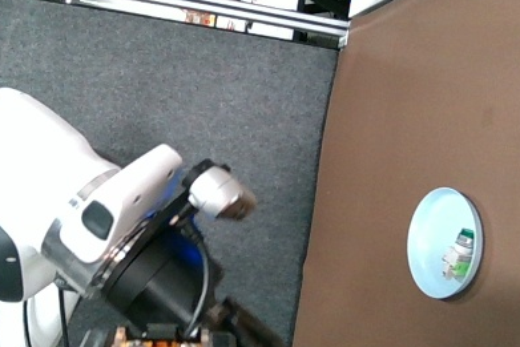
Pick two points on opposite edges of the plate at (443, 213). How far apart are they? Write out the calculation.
Actual size ~ 18.4 cm
Edge pixels: (444, 188), (444, 298)
Size in pixels = 298 - 188 = 110 px
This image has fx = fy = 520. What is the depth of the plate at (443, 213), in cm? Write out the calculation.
Depth = focal length * actual size / size in pixels = 520 * 18.4 / 110 = 87.0 cm
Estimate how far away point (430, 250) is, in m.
0.88
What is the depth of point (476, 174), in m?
0.82
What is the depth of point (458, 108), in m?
0.89
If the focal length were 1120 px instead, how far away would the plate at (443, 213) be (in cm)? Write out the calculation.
Depth = focal length * actual size / size in pixels = 1120 * 18.4 / 110 = 187.3 cm
